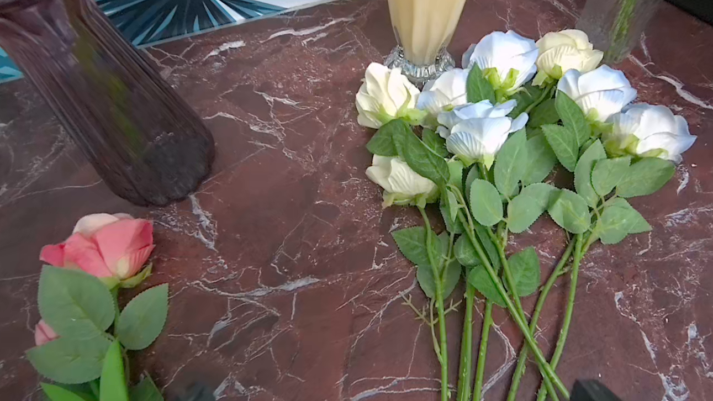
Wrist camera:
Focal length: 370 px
**Question:** In the left-right direction, how far is the pink bud @ (45, 331) from the fingers? Measure in m.
**Answer:** 0.270 m left

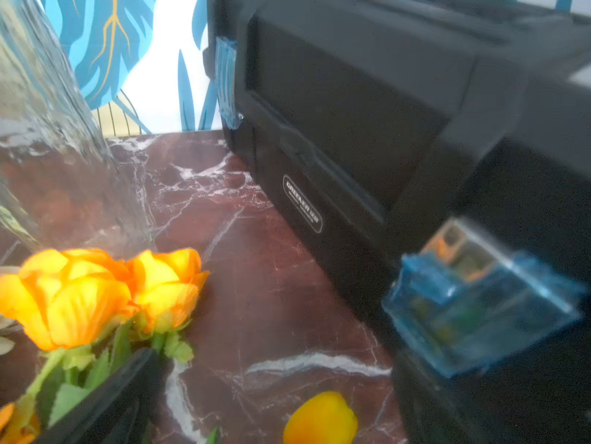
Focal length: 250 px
**Question:** In the left-right direction, how far is the orange tulip bud @ (321, 419) from the fingers? Measure in m.
**Answer:** 0.028 m right

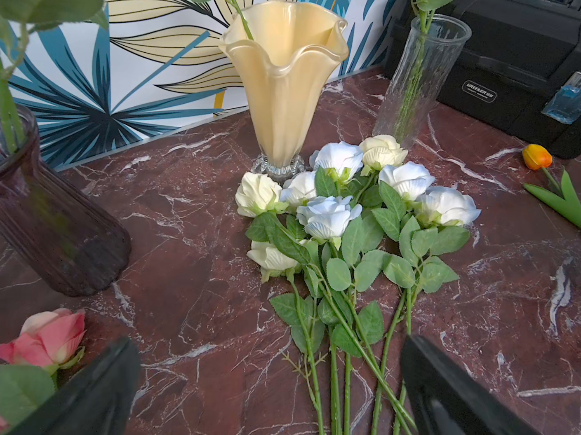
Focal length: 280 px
**Question:** In the left-right direction, how far is the pink flower @ (49, 335) from the fingers? Measure in m.
**Answer:** 0.231 m left

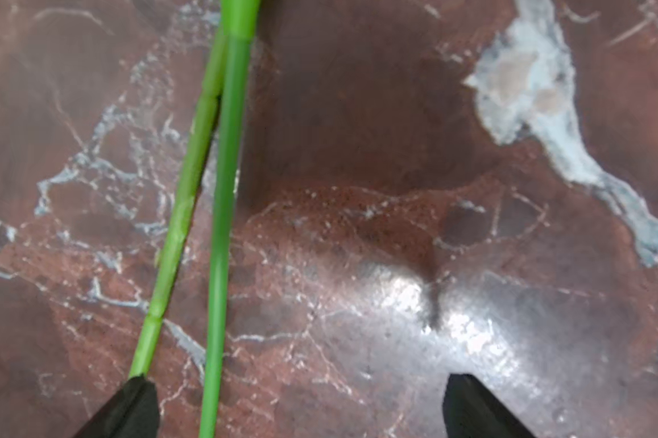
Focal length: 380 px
**Question:** In the left-right direction, how far is the thin green stem @ (223, 200) from the fingers? Measure in m.
**Answer:** 0.021 m left

